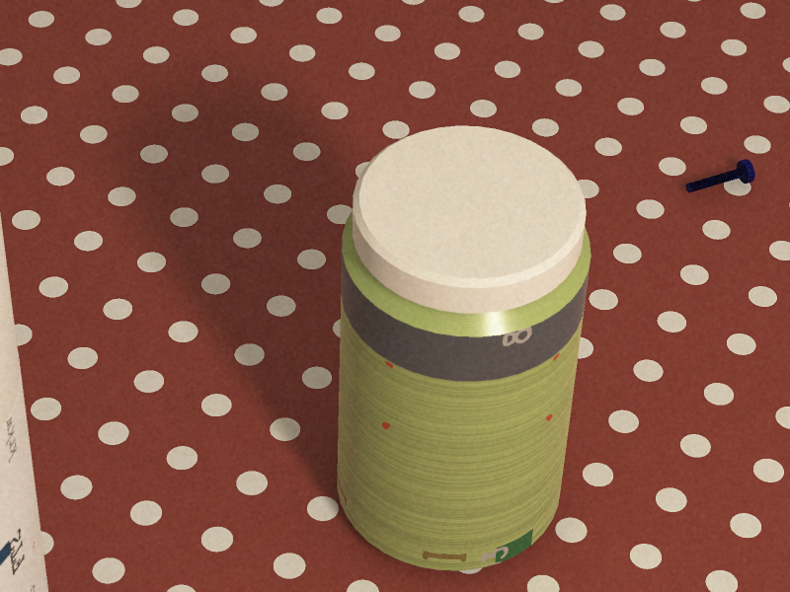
- the bolt seen at x=740, y=173 range from camera: 93.0 cm
- camera-nearest of the surface at x=469, y=222 and the surface at x=268, y=474: the surface at x=469, y=222
- 3D dist the jar seen at x=458, y=344 to the bolt seen at x=740, y=173: 26.1 cm
- measured distance the surface at x=268, y=474 to the surface at x=521, y=484: 10.4 cm
- camera-to-jar seen at x=458, y=344 distance: 70.7 cm
- depth to the surface at x=342, y=394: 76.7 cm
- the surface at x=521, y=484 distance from viewpoint: 76.5 cm
